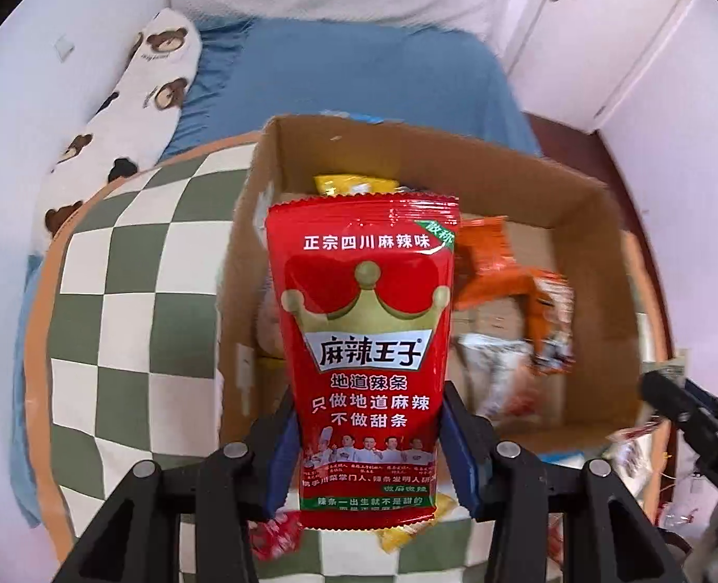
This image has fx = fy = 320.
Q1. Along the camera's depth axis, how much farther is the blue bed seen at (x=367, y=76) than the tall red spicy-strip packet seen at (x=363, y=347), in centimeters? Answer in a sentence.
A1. Depth-wise, the blue bed seen at (x=367, y=76) exceeds the tall red spicy-strip packet seen at (x=363, y=347) by 85.6 cm.

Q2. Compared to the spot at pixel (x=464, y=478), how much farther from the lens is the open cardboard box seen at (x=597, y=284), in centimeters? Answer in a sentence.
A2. The range offset of the open cardboard box seen at (x=597, y=284) beyond the spot at pixel (x=464, y=478) is 19.6 cm.

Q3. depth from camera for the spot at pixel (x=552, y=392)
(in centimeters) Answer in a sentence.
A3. The camera sees the spot at pixel (x=552, y=392) at a depth of 29.1 cm.

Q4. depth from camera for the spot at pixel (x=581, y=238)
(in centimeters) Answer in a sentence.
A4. By my estimate, the spot at pixel (x=581, y=238) is 28.9 cm from the camera.

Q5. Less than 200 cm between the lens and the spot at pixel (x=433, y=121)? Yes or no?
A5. yes

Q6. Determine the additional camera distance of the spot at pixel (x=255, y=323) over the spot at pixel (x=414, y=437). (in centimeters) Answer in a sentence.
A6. Compared with the spot at pixel (x=414, y=437), the spot at pixel (x=255, y=323) is farther from the lens by 13.7 cm.

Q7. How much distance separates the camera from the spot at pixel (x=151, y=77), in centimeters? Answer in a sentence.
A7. The range from the camera to the spot at pixel (x=151, y=77) is 76.1 cm.

